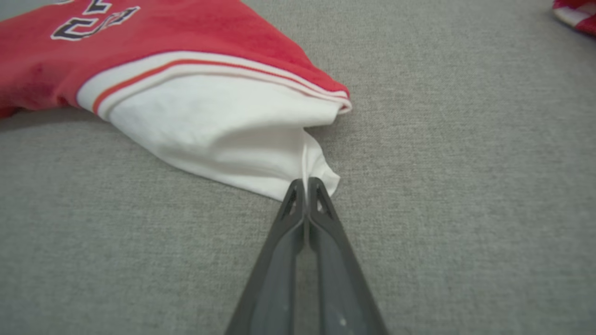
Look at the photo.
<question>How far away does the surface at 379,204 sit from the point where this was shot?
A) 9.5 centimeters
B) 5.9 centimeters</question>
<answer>A) 9.5 centimeters</answer>
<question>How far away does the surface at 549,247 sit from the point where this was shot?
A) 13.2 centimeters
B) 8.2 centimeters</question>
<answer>B) 8.2 centimeters</answer>
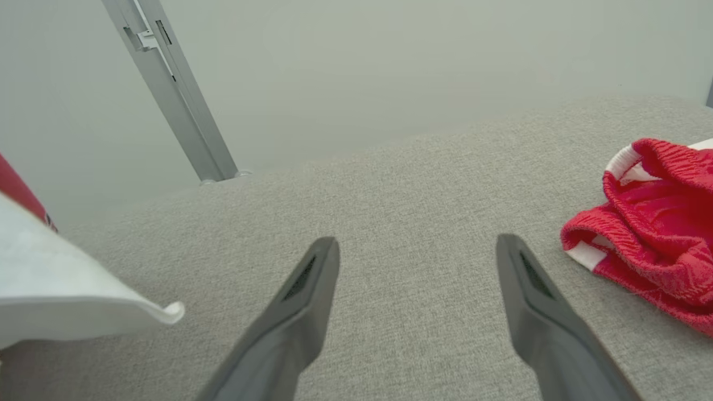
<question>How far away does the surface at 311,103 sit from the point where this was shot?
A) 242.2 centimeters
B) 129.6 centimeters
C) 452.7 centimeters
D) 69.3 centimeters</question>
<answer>D) 69.3 centimeters</answer>
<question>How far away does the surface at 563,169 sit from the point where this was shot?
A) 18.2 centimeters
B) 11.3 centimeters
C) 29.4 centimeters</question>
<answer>C) 29.4 centimeters</answer>
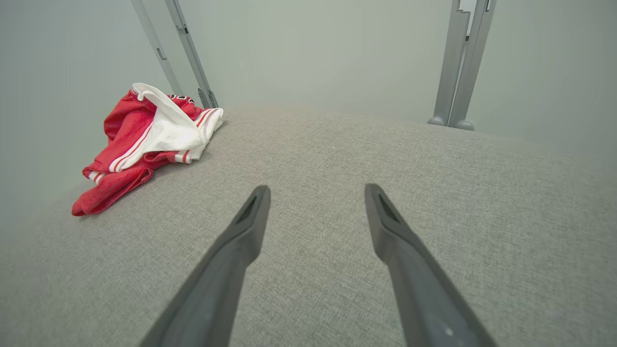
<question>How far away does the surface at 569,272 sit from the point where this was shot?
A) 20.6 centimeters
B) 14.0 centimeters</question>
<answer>B) 14.0 centimeters</answer>
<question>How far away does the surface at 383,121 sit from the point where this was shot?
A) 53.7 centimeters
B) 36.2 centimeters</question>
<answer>B) 36.2 centimeters</answer>
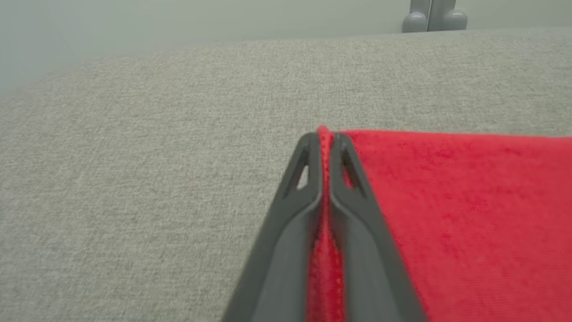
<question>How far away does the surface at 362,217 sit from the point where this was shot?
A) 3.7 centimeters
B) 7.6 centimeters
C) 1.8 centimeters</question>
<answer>B) 7.6 centimeters</answer>
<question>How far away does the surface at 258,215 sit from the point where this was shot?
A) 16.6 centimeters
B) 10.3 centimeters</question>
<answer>A) 16.6 centimeters</answer>
